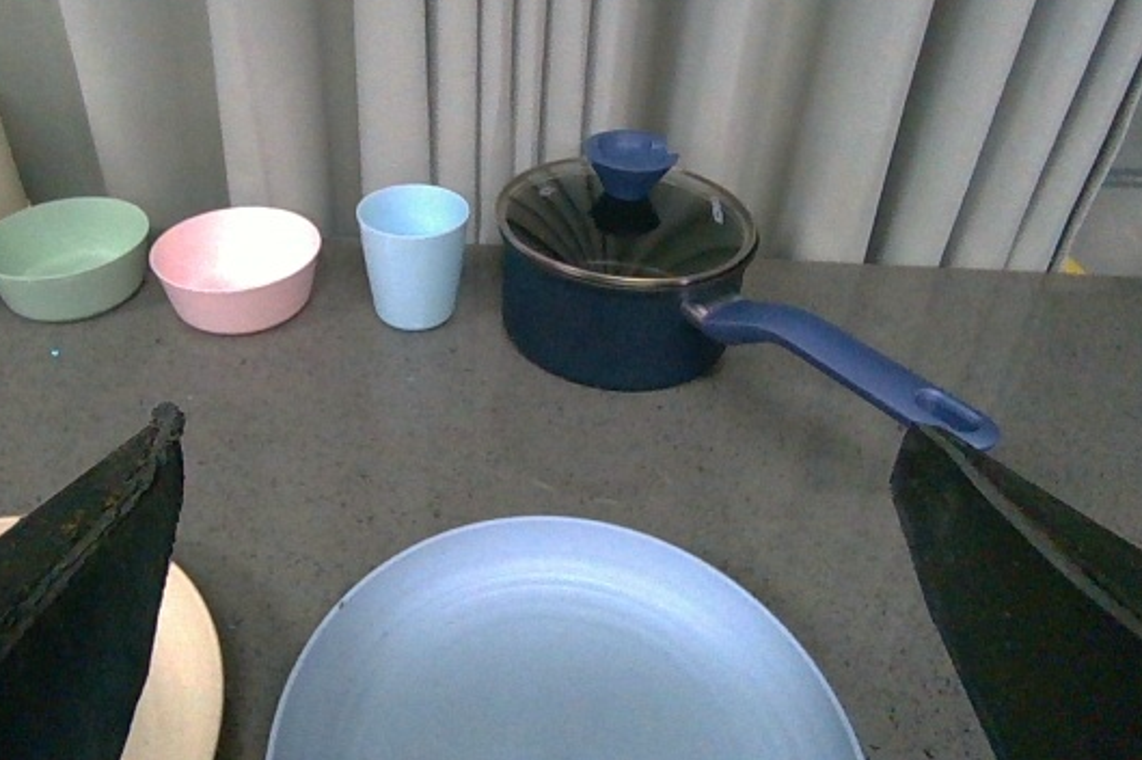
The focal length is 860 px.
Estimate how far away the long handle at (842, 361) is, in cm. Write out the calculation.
Real size ≈ 16.4 cm
Edges: (711, 302), (998, 433)
Apparent size = √((998 - 711)² + (433 - 302)²) = 315 px
Distance from the camera = focal length · real size / apparent size = 860 · 16.4 / 315 = 44.8 cm
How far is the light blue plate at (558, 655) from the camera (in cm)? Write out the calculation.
Real size ≈ 20.3 cm
Edges: (311, 639), (793, 639)
Apparent size = 793 - 311 = 482 px
Distance from the camera = focal length · real size / apparent size = 860 · 20.3 / 482 = 36.2 cm
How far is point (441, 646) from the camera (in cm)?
37.7
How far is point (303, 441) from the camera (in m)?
0.503
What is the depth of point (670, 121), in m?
0.667
